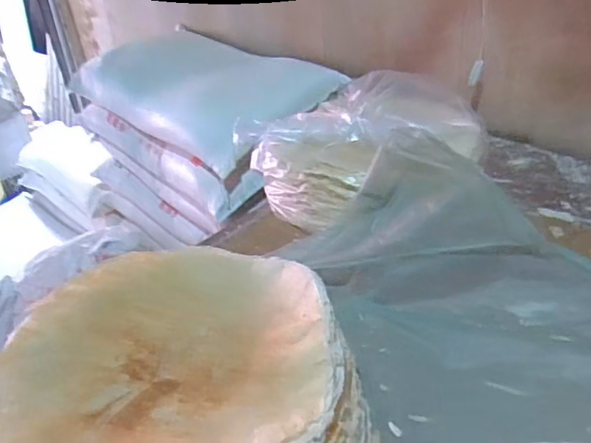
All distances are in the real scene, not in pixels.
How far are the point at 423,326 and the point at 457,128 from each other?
0.358 m

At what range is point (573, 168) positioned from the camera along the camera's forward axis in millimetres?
1059

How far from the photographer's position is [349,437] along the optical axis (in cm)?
53.0

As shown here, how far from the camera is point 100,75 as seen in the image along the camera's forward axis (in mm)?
1673

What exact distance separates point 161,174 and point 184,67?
32.8cm

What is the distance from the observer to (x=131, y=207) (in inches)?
70.18

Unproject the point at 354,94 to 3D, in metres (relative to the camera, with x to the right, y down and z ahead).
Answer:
(0.119, -0.255, 1.085)

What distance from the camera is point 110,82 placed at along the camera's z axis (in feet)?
5.332

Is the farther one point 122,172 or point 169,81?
point 122,172

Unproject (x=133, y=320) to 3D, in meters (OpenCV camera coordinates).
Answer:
(-0.185, 0.114, 0.619)

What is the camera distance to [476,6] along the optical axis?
1.112 meters

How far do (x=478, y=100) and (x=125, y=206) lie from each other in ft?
3.860

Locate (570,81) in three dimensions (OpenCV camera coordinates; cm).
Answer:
(54.7, -27.9, 108.3)

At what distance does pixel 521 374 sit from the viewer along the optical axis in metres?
0.654

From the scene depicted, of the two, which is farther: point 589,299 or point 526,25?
point 526,25

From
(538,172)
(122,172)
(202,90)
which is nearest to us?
(538,172)

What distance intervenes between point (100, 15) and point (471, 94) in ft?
5.972

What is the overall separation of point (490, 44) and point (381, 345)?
29.45 inches

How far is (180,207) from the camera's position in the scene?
62.05 inches

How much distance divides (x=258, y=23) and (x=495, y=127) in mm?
802

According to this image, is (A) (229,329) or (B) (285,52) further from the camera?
(B) (285,52)

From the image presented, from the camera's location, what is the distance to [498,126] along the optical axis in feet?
3.934

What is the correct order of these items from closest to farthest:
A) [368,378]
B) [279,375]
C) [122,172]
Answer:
[279,375]
[368,378]
[122,172]
